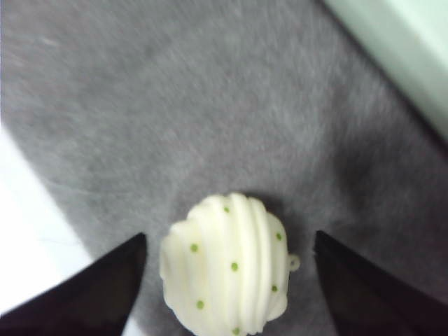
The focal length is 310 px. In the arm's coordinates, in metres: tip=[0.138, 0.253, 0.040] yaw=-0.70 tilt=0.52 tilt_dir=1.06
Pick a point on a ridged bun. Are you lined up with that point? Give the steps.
Ridged bun: at (228, 262)
Going straight down, the gripper lands at: (232, 242)
Error right in the picture ~ -0.001 m
Error up in the picture ~ -0.006 m
Picture right, in the arm's axes = (cos(yaw), sin(yaw)) = (cos(-0.70), sin(-0.70)) = (0.765, -0.644)
Picture up, in the arm's axes = (-sin(yaw), cos(yaw)) = (0.644, 0.765)
Move = error right * picture right + error up * picture up = -0.001 * (0.765, -0.644) + (-0.006) * (0.644, 0.765) = (-0.005, -0.004) m
Target = tip + move = (0.138, 0.253) + (-0.005, -0.004) = (0.133, 0.249) m
Length of the move = sqrt((-0.005)**2 + (-0.004)**2) = 0.006 m
Lined up (within 0.02 m)? 0.006 < 0.02, so yes
